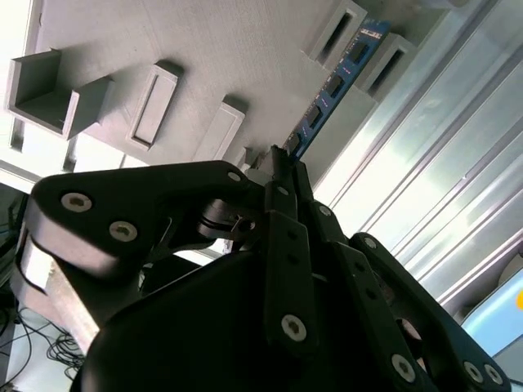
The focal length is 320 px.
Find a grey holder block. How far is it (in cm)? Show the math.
Pixel: (162, 79)
Edges: (139, 147), (168, 63)
Size in the image = sqrt((168 - 139)^2 + (147 - 63)^2) = 89 px
Real size: about 6.0 cm
Depth = focal length * real size / size in the image = 320 * 6.0 / 89 = 21.6 cm
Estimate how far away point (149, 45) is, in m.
0.20
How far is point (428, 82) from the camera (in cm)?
21.4
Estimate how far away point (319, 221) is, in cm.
11.9
